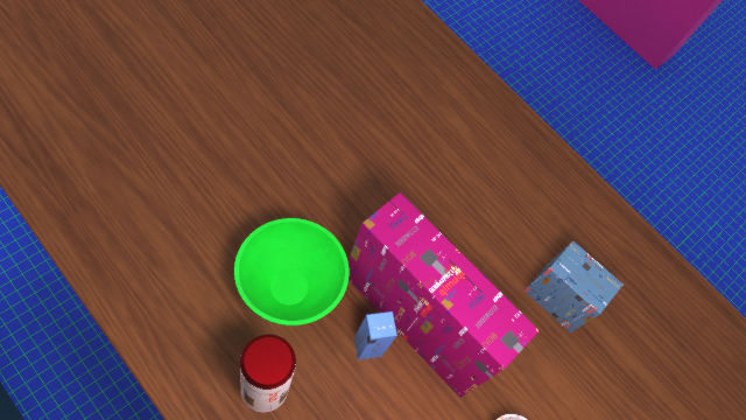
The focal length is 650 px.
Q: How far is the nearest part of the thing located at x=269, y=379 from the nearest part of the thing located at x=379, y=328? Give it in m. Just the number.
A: 0.086
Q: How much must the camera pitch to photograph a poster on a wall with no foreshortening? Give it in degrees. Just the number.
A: 61
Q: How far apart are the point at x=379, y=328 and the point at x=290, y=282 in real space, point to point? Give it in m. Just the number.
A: 0.152
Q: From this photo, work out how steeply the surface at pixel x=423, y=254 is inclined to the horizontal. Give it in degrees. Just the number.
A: 0
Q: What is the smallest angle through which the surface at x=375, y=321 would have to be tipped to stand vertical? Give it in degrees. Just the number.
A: 89
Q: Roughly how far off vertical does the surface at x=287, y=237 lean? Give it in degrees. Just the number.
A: 31
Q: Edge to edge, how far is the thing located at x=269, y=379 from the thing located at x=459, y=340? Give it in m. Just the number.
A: 0.136
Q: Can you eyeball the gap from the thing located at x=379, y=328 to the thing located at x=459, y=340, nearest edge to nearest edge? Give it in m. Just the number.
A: 0.021
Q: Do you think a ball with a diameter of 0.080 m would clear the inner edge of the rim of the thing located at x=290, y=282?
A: yep
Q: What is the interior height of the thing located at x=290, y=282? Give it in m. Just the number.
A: 0.058
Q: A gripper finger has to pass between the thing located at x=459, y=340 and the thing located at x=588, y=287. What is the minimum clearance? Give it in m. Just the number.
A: 0.108
